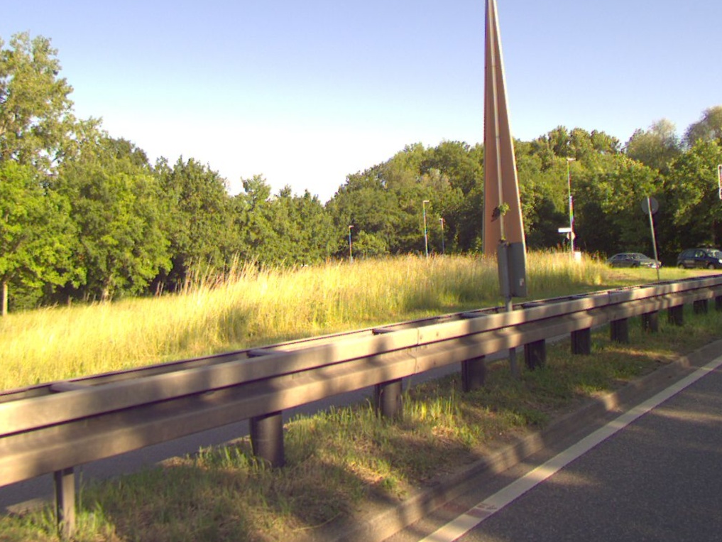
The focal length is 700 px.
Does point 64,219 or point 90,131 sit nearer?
point 64,219

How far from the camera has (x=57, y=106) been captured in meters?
72.4

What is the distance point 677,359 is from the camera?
27.9 feet

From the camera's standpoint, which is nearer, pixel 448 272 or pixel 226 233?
pixel 448 272

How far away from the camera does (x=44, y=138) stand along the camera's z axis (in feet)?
227

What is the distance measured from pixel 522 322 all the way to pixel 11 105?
68823mm

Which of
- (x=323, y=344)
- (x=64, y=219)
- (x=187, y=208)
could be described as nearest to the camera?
(x=323, y=344)

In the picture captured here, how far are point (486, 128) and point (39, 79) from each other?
192ft

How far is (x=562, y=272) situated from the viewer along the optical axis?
894 inches

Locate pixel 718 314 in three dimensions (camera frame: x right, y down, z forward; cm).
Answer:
(541, 61, 1181)

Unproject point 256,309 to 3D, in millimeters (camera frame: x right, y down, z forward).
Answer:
(-1798, 638, 11977)

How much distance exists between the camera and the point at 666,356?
27.9 ft

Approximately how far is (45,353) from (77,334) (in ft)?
2.73

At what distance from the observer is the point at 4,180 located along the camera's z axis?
48.6 meters

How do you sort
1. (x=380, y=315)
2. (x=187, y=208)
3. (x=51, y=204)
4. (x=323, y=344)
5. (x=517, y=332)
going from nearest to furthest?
(x=517, y=332)
(x=323, y=344)
(x=380, y=315)
(x=51, y=204)
(x=187, y=208)

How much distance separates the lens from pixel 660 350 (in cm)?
876

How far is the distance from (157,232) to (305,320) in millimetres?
51335

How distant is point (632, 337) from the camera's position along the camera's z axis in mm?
9602

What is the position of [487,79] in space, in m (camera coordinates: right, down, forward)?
(5.42, -8.07, 31.52)

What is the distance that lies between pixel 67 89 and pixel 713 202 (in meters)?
65.5

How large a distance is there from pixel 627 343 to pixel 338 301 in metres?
6.63

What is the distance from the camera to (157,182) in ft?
210

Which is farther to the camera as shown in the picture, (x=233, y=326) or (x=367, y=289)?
(x=367, y=289)
